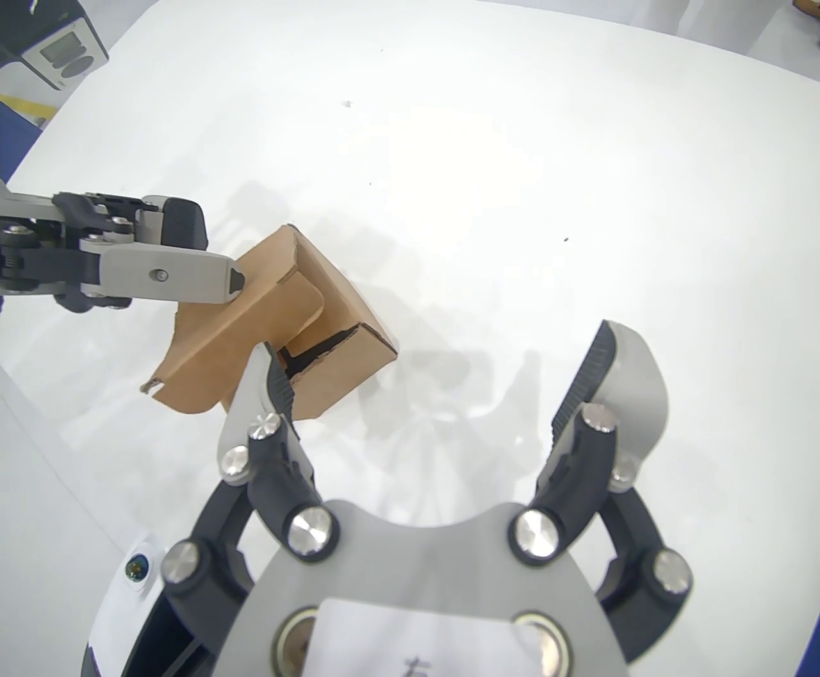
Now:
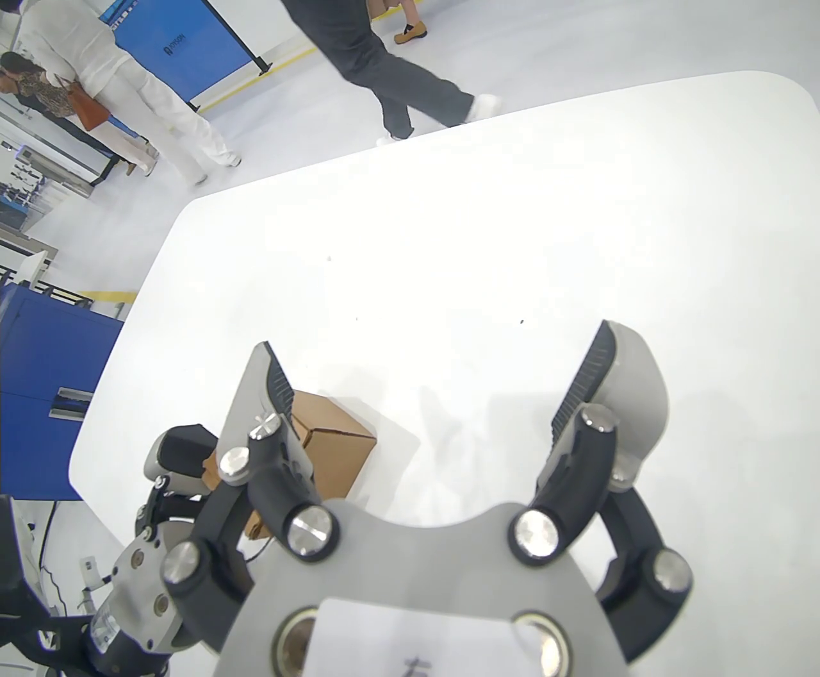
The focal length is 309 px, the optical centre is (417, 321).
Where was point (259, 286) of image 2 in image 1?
[246, 113]
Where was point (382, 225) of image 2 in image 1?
[428, 86]
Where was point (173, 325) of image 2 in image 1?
[115, 134]
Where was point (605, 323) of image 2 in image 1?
on the gripper
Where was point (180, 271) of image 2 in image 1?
[138, 71]
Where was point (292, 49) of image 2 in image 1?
out of view
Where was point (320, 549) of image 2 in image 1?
on the gripper
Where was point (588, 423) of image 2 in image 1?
on the gripper
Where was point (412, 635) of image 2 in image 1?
on the gripper
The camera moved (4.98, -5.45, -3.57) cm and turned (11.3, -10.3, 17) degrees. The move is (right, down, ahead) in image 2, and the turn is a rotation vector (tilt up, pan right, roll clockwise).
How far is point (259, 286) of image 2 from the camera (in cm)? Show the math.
In image 1: (246, 113)
Lens distortion: too large to triangulate
Estimated depth ≈ 43.2 cm
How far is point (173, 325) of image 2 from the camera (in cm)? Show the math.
In image 1: (115, 134)
Lens distortion: too large to triangulate
Estimated depth ≈ 49.9 cm
